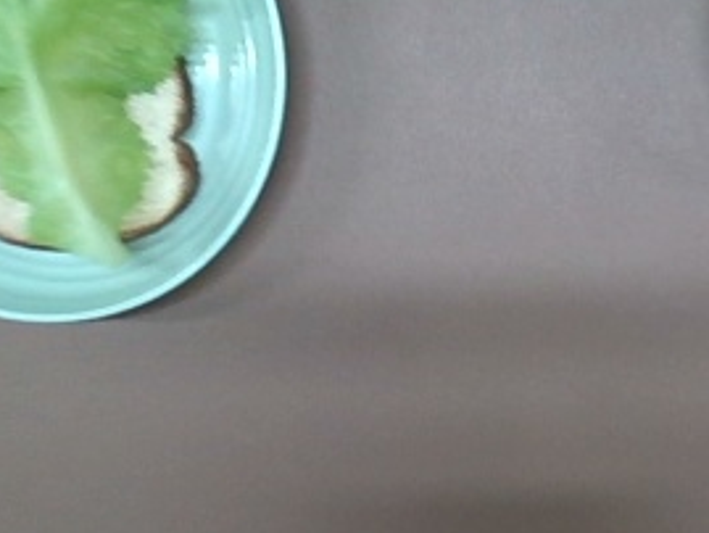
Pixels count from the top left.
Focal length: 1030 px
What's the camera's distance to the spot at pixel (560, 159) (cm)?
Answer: Around 42.3cm.
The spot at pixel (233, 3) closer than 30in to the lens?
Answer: Yes
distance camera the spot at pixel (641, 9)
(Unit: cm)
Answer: Roughly 41.2cm from the viewpoint.
